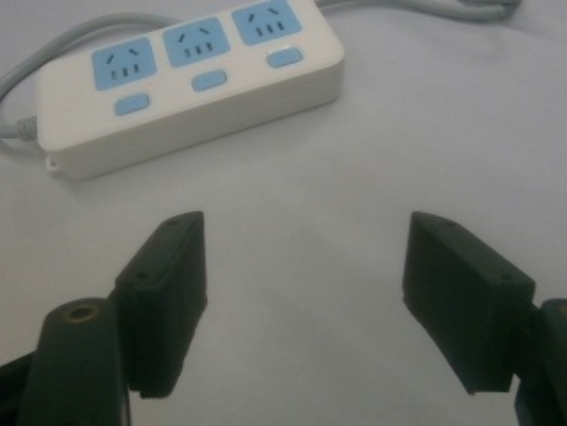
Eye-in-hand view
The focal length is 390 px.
Q1. Please tell me whether the spot at pixel column 69, row 222 or the spot at pixel column 323, row 331 is farther from the camera.
A1. the spot at pixel column 69, row 222

Q2. Can you tell me whether the spot at pixel column 403, row 260 or the spot at pixel column 505, row 110 is closer to the camera?
A2. the spot at pixel column 403, row 260

Q3. What's the distance to the spot at pixel column 553, row 119 from the camera position? I need it in cm.
A3. about 21.3 centimeters

Q4. At what distance from the camera does the spot at pixel column 69, row 194 appear? I need it in cm.
A4. about 20.6 centimeters

Q5. Length of the straight line joining the spot at pixel column 155, row 134 and the spot at pixel column 69, row 222? I need it in cm.
A5. about 6.5 centimeters

Q6. what depth is the spot at pixel column 155, row 134 at
I need it in cm.
A6. about 19.7 centimeters

